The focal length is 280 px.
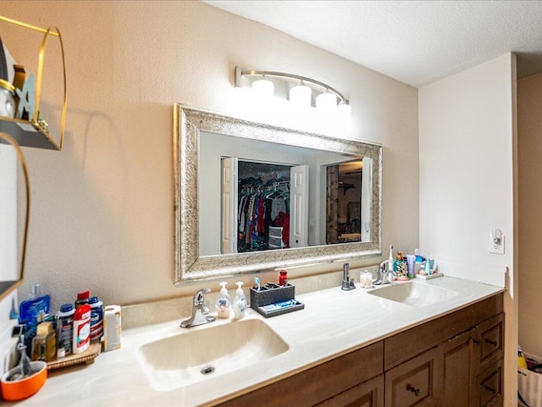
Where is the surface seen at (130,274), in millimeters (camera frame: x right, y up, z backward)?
(-574, -292, -1133)

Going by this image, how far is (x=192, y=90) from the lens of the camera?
1274 mm

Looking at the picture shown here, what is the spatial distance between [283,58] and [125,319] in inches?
58.2

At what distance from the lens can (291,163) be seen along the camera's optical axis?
1569 mm

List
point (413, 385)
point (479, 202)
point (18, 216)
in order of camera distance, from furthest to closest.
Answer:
point (479, 202)
point (413, 385)
point (18, 216)

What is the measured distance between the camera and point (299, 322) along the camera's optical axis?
120 cm

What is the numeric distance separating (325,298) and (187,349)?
744mm

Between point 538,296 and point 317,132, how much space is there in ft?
6.63

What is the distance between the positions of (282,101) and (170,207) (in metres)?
0.82

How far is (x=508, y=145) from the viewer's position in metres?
1.73

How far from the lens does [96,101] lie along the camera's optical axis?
1.07 m

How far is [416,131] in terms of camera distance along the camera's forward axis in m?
2.20

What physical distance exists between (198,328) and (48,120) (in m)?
0.96

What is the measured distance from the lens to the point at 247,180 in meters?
1.42

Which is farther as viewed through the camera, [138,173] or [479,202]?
[479,202]

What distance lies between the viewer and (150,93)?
1.17 meters

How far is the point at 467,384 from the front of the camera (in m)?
1.46

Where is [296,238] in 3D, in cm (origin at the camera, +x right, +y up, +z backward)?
(14, -20, -157)

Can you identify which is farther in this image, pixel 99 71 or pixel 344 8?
pixel 344 8

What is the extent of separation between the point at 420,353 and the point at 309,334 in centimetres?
55

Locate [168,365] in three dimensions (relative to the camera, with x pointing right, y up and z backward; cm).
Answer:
(-39, -61, -105)

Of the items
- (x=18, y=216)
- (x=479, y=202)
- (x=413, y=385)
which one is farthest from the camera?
(x=479, y=202)

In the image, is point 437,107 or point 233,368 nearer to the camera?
point 233,368
